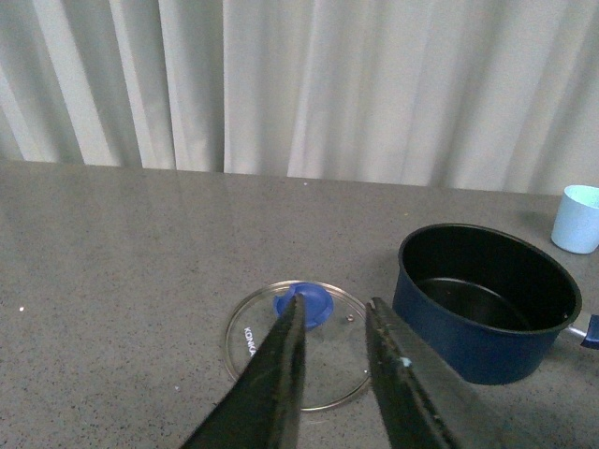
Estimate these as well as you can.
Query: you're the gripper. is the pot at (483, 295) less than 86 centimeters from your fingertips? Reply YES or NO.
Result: YES
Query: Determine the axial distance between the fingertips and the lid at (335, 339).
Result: around 210 millimeters
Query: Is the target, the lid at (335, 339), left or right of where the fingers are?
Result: right
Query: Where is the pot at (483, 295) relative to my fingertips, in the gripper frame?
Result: right: 220 millimeters, down: 230 millimeters, forward: 280 millimeters
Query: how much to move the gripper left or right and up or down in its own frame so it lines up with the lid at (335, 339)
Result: right: 31 millimeters, down: 232 millimeters
